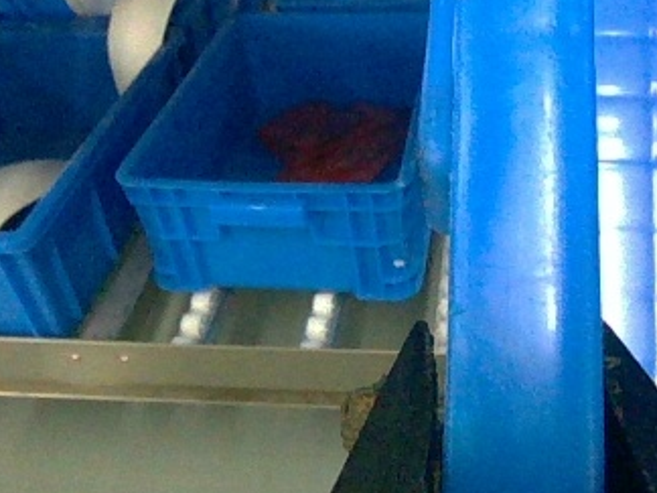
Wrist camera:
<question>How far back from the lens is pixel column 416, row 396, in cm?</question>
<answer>That's 8.1 centimetres.</answer>
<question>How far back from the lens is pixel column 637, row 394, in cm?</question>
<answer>That's 7.8 centimetres.</answer>
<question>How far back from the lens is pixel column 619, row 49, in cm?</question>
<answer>That's 24.2 centimetres.</answer>
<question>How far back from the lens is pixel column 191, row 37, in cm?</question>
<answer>That's 116.1 centimetres.</answer>
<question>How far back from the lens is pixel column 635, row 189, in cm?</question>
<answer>That's 22.9 centimetres.</answer>
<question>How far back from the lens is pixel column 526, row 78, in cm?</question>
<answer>That's 8.2 centimetres.</answer>
